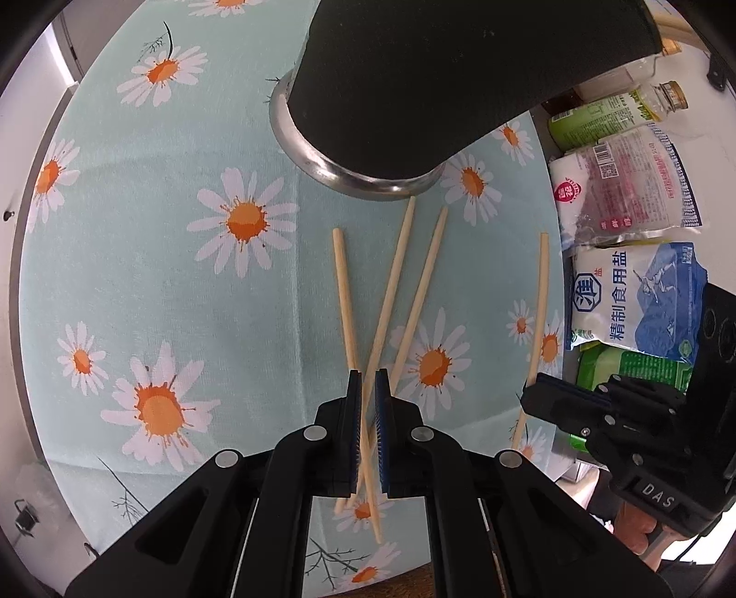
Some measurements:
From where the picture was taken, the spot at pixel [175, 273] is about 11.1 centimeters away.
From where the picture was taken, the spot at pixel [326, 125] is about 11.0 centimeters away.
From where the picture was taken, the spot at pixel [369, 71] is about 7.3 centimeters away.
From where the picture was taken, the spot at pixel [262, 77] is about 12.3 centimeters away.
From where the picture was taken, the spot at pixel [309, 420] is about 13.7 centimeters away.
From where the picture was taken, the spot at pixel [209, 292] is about 11.8 centimeters away.
